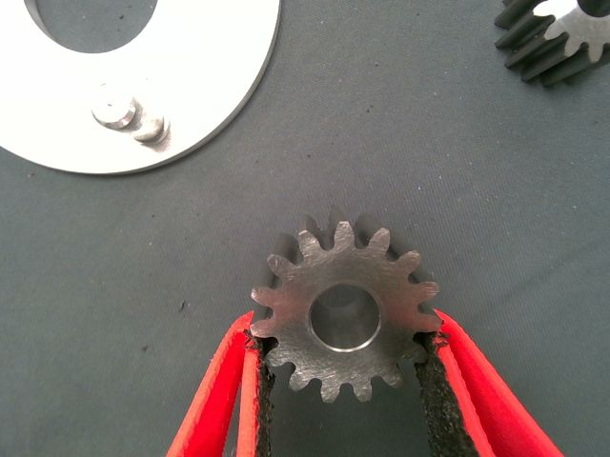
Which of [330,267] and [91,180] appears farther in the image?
[91,180]

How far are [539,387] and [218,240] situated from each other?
5.65 inches

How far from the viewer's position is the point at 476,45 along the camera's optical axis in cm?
14.0

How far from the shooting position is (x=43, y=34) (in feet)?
0.434

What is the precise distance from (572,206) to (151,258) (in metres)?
0.169

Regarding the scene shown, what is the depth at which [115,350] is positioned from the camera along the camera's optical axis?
147 millimetres

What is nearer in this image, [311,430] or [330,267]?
[330,267]

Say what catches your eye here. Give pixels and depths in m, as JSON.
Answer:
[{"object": "gear", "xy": [342, 316], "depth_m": 0.090}]

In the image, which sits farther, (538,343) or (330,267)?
(538,343)

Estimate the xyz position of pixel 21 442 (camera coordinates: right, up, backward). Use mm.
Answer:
(-117, -85, -149)

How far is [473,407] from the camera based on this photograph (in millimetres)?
67

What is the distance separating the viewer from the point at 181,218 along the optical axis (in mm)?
144

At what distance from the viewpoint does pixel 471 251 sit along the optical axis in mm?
146

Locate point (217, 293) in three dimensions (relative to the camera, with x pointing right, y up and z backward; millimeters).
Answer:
(-36, -23, -146)

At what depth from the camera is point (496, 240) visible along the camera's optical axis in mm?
146

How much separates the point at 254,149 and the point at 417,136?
64 millimetres

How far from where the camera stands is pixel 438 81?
14.2 cm

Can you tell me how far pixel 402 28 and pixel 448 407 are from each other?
0.133m
